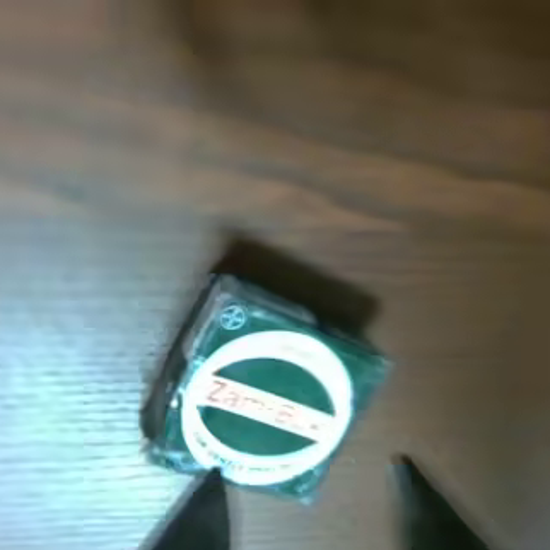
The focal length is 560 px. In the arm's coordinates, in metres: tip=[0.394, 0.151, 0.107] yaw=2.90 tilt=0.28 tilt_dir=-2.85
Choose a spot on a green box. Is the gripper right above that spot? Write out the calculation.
Green box: pixel (270, 381)
Going straight down, the gripper lands at: (234, 345)
Error right in the image ≈ 0.011 m
Error up in the image ≈ -0.014 m
Image right, in the arm's axes = (cos(yaw), sin(yaw)) = (cos(2.90), sin(2.90)) = (-0.971, 0.239)
Image up, in the arm's axes = (-sin(yaw), cos(yaw)) = (-0.239, -0.971)
Move = error right × image right + error up × image up = 0.011 × (-0.971, 0.239) + (-0.014) × (-0.239, -0.971) = (-0.007, 0.016) m
Target = tip + move = (0.394, 0.151) + (-0.007, 0.016) = (0.387, 0.167) m
Length of the move = √((-0.007)² + 0.016²) = 0.017 m
Lined up (within 0.02 m)? 0.017 < 0.02, so yes
